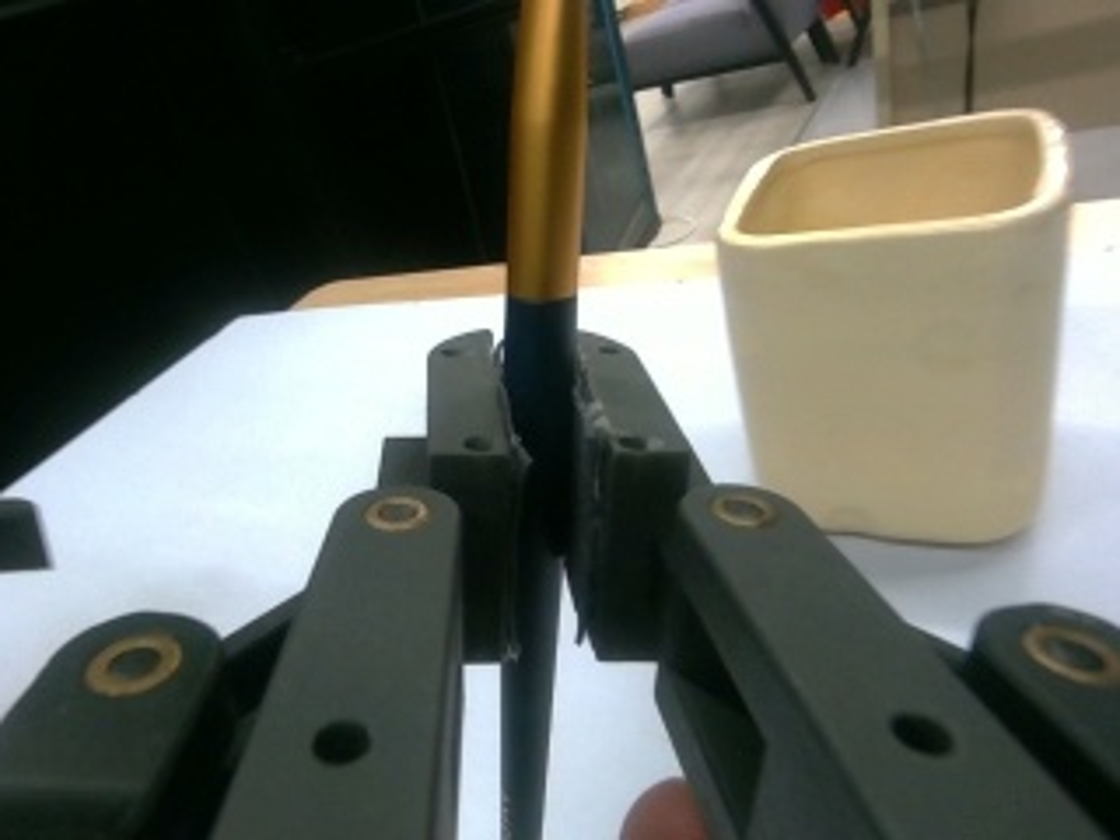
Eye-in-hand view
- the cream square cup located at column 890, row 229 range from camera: 0.189 meters
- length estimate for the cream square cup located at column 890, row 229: 0.131 meters
